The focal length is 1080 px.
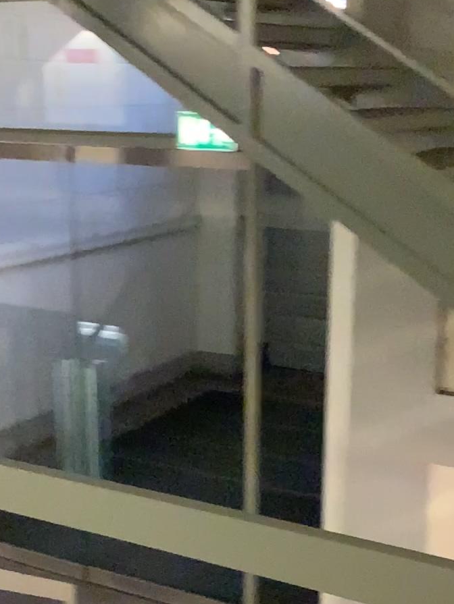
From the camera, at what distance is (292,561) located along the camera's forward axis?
1.45 m

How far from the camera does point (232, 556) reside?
151 cm

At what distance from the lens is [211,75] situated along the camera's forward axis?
3.81 meters

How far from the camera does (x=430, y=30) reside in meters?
4.95

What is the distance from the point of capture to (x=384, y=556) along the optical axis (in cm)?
141

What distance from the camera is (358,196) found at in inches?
142

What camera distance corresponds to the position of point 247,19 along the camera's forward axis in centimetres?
368

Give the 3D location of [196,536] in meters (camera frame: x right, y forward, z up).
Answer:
(-0.04, 1.54, -0.34)

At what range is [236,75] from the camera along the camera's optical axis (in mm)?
3731

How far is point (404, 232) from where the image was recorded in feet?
11.7
